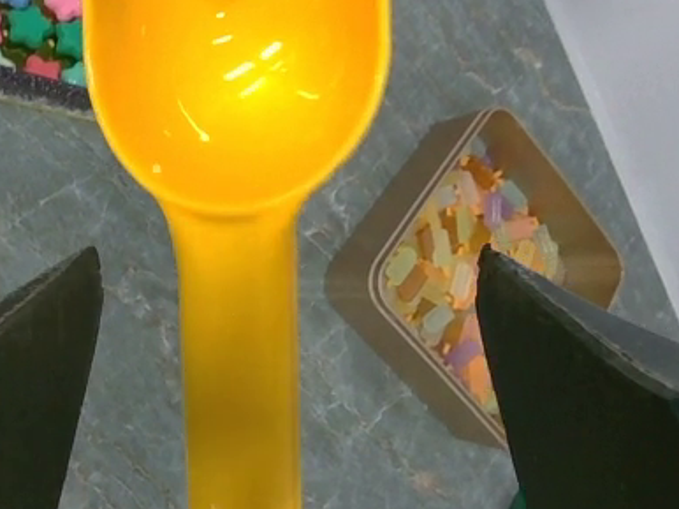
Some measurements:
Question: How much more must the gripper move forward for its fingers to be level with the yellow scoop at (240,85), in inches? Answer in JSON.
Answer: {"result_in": 1.1}

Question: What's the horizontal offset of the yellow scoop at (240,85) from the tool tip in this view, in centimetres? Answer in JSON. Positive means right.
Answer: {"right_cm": -1.0}

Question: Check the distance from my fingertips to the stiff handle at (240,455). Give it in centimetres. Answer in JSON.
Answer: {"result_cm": 3.9}

